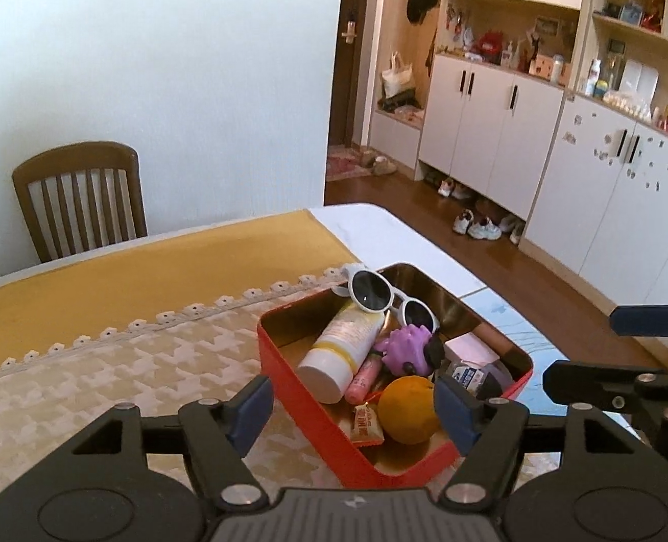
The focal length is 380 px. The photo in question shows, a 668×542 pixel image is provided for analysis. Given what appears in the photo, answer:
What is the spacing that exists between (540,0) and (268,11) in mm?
1462

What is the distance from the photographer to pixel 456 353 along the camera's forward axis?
321 mm

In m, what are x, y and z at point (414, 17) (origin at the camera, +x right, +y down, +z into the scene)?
(0.597, -1.991, 2.464)

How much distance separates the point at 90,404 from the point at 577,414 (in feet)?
1.211

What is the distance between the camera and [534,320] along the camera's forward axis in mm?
1540

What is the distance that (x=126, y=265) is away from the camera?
18.11 inches

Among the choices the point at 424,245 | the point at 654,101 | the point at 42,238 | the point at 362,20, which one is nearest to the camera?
the point at 424,245

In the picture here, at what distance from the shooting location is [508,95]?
5.894ft

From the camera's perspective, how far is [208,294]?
0.426 metres

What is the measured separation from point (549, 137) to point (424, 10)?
1.556 m

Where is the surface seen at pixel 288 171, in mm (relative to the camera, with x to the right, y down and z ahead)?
(-161, -353, 1319)

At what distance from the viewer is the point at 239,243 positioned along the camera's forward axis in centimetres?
51.6

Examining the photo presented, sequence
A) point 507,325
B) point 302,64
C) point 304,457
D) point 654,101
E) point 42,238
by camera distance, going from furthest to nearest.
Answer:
point 654,101
point 302,64
point 42,238
point 507,325
point 304,457

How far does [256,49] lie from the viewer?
101.1 cm

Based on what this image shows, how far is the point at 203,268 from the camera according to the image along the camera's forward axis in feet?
1.526

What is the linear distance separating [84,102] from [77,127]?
0.075m

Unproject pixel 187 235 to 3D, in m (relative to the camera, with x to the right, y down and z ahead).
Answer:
(-0.212, -0.053, 0.523)

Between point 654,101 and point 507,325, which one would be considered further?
point 654,101

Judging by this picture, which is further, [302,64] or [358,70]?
[358,70]

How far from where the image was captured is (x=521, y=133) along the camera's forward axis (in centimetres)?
180.1

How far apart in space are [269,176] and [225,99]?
1.059 feet

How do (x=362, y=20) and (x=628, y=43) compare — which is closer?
(x=628, y=43)

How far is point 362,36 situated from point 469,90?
1.108 metres
